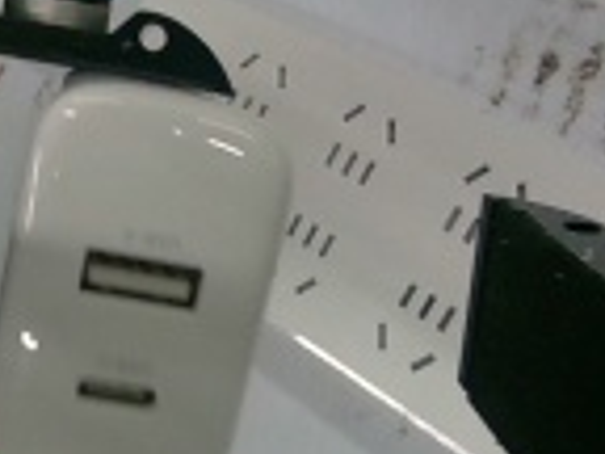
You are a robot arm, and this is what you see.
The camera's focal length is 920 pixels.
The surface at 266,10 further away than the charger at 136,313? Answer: Yes
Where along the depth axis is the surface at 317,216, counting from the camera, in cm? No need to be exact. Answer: 29 cm
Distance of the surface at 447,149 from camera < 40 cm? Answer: Yes
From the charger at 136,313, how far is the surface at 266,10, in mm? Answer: 278 mm
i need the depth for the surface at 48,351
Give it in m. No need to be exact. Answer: 0.07 m
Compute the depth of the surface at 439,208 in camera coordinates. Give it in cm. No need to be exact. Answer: 28 cm
